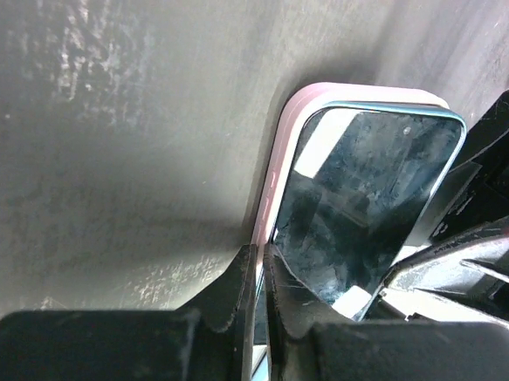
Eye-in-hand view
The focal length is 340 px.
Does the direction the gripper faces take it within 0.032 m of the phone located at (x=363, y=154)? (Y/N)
N
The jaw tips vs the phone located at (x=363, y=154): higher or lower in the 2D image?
lower
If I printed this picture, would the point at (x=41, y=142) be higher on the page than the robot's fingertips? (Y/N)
Y
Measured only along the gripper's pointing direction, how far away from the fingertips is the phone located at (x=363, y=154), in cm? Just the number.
2.3
